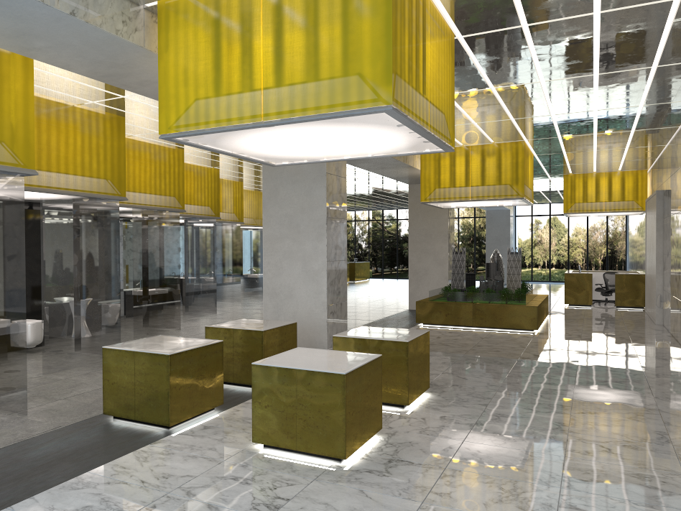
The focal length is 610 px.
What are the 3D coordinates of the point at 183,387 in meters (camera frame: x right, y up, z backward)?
(-2.30, -1.97, -8.83)

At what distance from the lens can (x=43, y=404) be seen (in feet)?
31.7

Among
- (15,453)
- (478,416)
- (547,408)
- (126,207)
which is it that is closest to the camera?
(15,453)

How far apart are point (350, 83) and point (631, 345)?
575 inches

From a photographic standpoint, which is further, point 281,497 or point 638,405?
point 638,405

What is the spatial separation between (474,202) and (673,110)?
632 centimetres

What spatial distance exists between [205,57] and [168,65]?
0.57 metres

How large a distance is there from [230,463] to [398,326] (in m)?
14.5

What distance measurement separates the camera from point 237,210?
1145 inches

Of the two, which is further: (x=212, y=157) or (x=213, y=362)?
(x=212, y=157)

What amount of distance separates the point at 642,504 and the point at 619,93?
9944mm

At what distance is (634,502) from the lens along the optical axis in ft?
23.7

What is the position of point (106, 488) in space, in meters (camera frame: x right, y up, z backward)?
(-2.56, -2.59, -6.41)

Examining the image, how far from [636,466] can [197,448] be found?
212 inches

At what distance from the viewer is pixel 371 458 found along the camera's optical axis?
8012 millimetres

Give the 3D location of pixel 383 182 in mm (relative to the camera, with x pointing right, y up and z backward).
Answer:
(2010, 3617, -31558)

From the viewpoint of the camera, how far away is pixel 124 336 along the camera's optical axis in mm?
17621

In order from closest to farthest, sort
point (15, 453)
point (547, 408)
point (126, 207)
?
point (15, 453), point (547, 408), point (126, 207)

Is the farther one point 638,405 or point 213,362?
point 638,405

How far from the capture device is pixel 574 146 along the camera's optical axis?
2209cm

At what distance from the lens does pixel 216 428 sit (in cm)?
888

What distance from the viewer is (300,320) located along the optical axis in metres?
14.4

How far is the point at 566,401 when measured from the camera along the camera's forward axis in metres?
11.7
